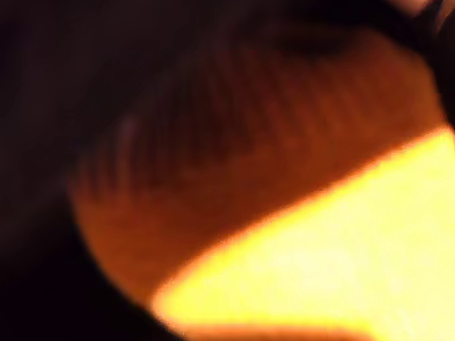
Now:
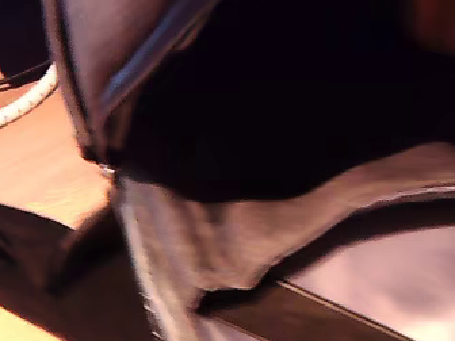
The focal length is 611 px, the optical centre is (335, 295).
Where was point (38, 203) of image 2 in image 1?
out of view
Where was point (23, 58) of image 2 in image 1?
out of view
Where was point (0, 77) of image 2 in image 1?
out of view
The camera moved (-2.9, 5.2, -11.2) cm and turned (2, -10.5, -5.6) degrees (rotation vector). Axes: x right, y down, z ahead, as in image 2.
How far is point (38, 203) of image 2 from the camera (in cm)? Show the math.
In image 1: out of view, so can't triangulate
Depth ≈ 43.6 cm
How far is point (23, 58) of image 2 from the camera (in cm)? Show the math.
In image 1: out of view, so can't triangulate
Depth ≈ 51.1 cm
